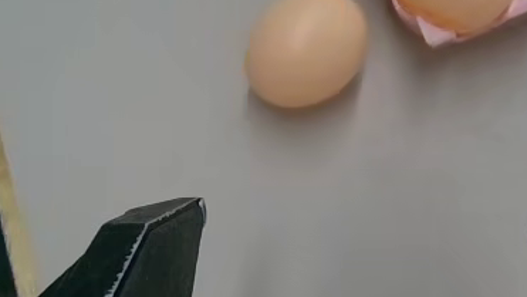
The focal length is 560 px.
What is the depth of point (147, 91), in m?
0.21
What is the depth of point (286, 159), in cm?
20.8
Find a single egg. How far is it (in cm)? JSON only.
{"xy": [306, 44], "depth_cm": 19.1}
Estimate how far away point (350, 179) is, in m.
0.21
